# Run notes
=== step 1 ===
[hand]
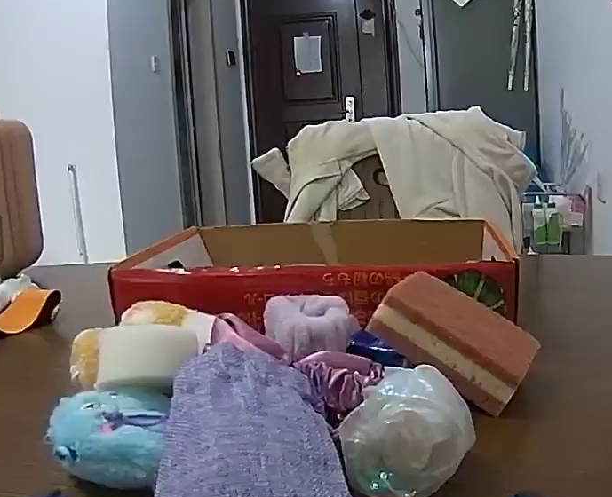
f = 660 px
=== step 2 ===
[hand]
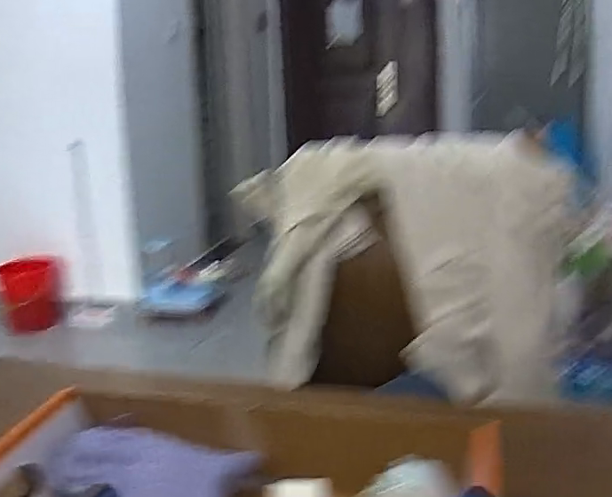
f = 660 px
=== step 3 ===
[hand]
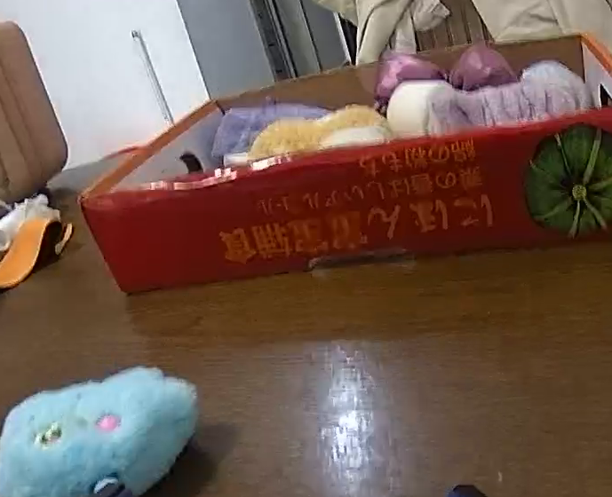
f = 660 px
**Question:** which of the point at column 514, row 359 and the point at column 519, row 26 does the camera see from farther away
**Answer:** point at column 519, row 26

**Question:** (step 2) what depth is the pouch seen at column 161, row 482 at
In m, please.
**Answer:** 0.429

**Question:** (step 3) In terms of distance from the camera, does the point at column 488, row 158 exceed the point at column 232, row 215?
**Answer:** nope

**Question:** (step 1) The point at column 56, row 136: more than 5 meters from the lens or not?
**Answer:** nope

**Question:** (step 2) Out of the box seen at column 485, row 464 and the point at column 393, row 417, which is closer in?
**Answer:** box seen at column 485, row 464

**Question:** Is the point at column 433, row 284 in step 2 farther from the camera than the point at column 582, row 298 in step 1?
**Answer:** yep

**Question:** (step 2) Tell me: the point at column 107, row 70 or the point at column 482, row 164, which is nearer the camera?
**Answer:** point at column 482, row 164

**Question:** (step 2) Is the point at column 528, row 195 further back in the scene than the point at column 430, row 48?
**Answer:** nope

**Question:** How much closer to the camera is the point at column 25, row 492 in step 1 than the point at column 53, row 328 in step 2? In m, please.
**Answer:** 2.547

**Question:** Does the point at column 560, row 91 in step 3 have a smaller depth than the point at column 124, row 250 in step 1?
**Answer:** yep

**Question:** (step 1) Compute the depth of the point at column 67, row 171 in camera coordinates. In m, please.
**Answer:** 3.046

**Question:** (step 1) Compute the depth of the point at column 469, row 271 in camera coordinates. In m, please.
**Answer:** 0.476

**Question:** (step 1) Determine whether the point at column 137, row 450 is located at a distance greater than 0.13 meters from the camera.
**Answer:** yep

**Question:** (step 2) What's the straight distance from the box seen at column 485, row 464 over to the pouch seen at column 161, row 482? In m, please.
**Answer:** 0.219

